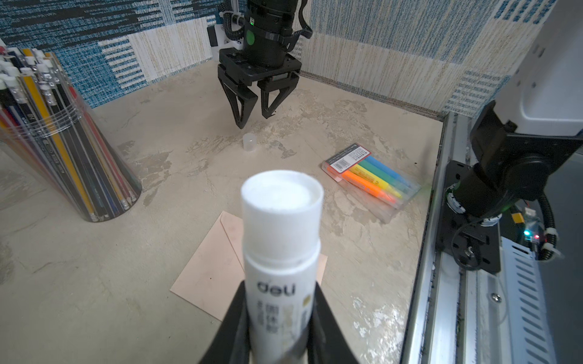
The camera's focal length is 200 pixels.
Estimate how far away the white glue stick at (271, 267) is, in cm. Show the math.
Physical size ≈ 2.1 cm
Edges: (244, 267), (317, 267)
Apparent size = 317 − 244 = 73 px
Distance = focal length × physical size ÷ apparent size = 200 × 2.1 ÷ 73 = 5.8 cm
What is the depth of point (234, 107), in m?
0.31
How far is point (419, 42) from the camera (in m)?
0.48
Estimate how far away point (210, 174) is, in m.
0.36
